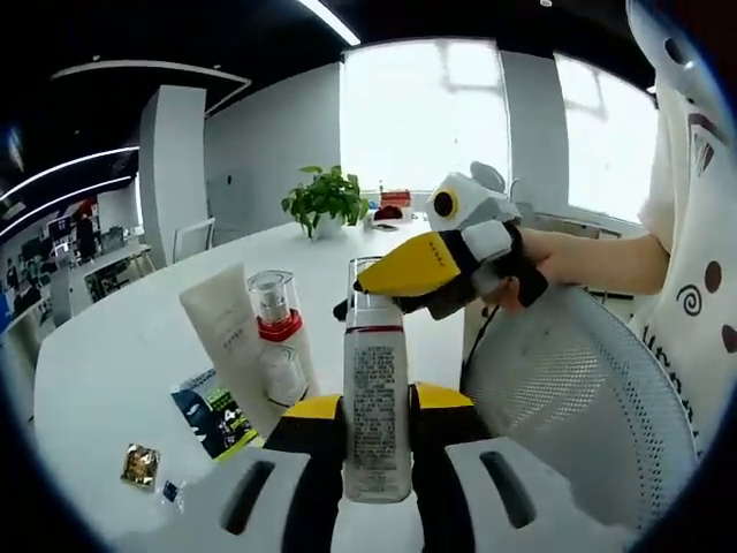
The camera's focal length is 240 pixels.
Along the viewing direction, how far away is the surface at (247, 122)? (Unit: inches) Maybe 96.5 in.
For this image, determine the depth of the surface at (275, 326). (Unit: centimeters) Depth: 18.7 cm.
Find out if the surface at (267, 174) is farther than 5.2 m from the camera no
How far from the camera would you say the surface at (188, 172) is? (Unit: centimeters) Looks like 203.8 cm.
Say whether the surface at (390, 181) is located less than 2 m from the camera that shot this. no
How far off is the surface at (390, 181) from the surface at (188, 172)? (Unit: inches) I get 93.9 in.
